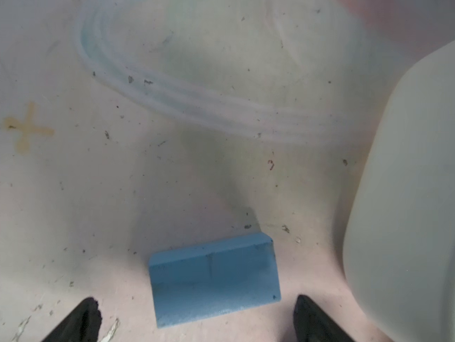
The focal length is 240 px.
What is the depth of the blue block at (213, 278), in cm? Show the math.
Real size ≈ 6.0 cm
Opposite edges: (152, 291), (276, 266)
Apparent size = √((276 - 152)² + (291 - 266)²) = 126 px
Depth = focal length × real size / apparent size = 240 × 6.0 / 126 = 11.4 cm
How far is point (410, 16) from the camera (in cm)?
13.9
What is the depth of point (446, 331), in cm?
6.8
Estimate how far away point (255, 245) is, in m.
0.114
